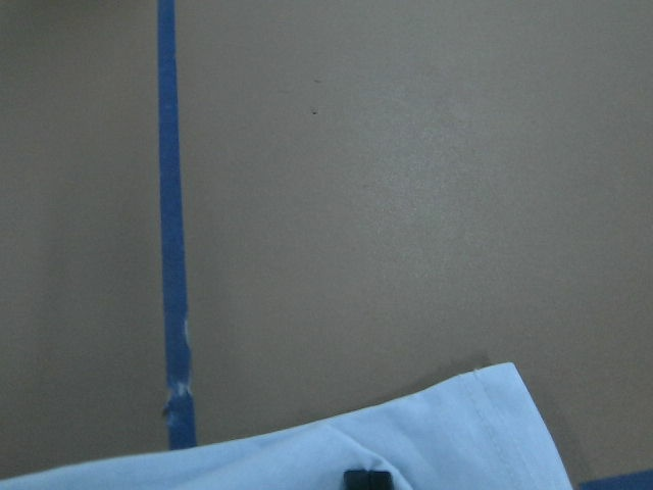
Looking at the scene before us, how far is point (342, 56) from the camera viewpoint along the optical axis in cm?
25.8

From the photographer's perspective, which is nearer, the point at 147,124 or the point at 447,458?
the point at 447,458

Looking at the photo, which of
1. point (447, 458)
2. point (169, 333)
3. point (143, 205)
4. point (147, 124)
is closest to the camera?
point (447, 458)

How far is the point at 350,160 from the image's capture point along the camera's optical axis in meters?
0.229

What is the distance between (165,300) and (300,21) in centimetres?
17.4

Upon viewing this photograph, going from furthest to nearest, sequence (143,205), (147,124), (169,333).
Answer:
(147,124) > (143,205) > (169,333)

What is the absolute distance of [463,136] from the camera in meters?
0.232

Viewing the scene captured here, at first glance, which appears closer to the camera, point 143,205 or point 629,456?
point 629,456

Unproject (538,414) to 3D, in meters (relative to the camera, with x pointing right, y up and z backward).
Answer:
(0.078, -0.063, -0.174)

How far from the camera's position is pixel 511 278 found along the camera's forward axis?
20.0 centimetres

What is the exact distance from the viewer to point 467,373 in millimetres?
182

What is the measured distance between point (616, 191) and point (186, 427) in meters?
0.212

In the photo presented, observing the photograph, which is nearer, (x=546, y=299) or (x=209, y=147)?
(x=546, y=299)

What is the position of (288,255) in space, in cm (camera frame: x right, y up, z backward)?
(-1.7, -0.5, -20.8)

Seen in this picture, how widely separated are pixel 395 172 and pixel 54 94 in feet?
0.613

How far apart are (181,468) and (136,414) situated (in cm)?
2.9

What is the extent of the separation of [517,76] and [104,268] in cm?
22.5

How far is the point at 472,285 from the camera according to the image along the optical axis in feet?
0.653

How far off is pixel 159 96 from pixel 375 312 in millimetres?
162

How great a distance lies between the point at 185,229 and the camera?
0.215 m

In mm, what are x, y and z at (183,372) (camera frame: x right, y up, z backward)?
(-57, -51, -188)

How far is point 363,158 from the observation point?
0.229 meters

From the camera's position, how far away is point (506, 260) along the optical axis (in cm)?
20.3
